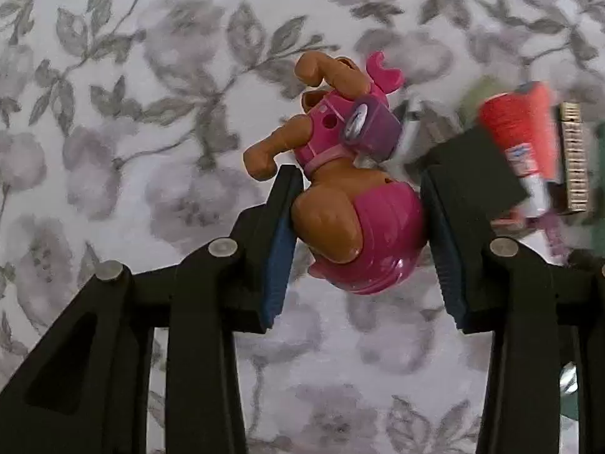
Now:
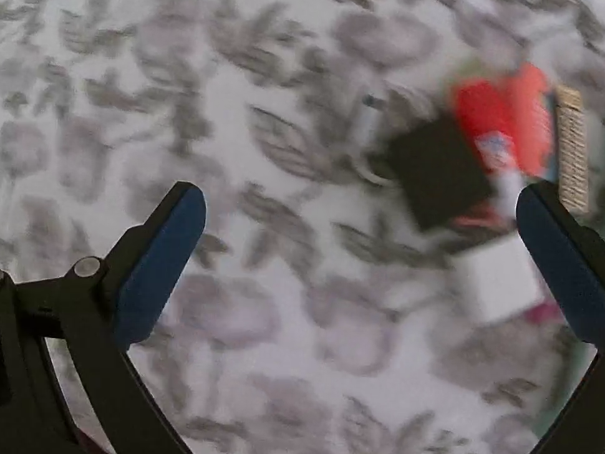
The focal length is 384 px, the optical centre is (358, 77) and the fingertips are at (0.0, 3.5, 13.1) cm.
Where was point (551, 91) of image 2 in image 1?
[557, 106]
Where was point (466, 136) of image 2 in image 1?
[498, 147]
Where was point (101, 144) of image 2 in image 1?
[112, 158]
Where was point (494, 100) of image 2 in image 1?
[520, 115]
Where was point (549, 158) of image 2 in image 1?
[558, 164]
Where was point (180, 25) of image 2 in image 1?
[197, 32]
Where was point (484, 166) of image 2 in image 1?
[514, 174]
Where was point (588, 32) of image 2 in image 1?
[579, 52]
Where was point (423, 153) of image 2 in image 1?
[457, 162]
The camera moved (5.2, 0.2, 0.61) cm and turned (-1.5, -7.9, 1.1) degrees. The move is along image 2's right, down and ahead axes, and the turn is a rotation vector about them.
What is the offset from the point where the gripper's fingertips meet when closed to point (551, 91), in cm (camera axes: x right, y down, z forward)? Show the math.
Match in image 1: (557, 106)
Lens distortion: too large to triangulate
Depth: about 22.6 cm
Right of the camera: about 12.5 cm
Down from the camera: about 0.9 cm
Offset = (right, down, depth) - fingertips = (12.5, 0.9, 22.6) - (0.0, 3.5, 13.1) = (12.5, -2.6, 9.5) cm
Between the fingers? no
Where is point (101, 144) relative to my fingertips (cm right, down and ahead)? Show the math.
Match in image 1: (112, 158)
Lens distortion: too large to triangulate
Depth: about 21.9 cm
Right of the camera: about -17.7 cm
Down from the camera: about 4.6 cm
Offset = (right, down, depth) - fingertips = (-17.7, 4.6, 21.9) - (0.0, 3.5, 13.1) = (-17.7, 1.1, 8.8) cm
Between the fingers? no
